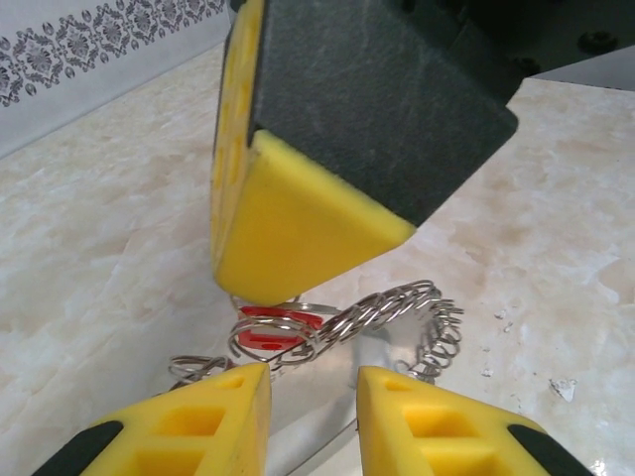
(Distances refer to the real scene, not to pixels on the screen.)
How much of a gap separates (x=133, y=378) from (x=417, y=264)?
8.58 inches

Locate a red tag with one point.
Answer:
(270, 325)

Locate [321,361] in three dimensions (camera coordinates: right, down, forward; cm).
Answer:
(0.7, 7.8, 25.3)

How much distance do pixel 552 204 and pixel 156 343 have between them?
0.35 m

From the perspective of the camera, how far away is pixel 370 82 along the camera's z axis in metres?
0.06

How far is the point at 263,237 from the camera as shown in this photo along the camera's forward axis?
0.07 m

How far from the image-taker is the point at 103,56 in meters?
0.57

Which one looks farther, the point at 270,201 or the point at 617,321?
the point at 617,321

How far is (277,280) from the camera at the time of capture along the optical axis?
82 millimetres

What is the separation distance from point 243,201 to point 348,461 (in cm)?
19.2

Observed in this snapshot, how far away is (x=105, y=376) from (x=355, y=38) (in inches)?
10.51

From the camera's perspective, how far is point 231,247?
0.08 metres

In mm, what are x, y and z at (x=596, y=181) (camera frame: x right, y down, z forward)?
(271, -56, 366)

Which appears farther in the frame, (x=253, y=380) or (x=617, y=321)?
(x=617, y=321)

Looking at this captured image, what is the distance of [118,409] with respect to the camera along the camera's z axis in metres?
0.24

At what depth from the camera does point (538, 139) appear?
1.396 feet

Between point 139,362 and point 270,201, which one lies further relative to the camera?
point 139,362

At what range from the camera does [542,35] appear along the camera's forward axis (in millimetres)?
75
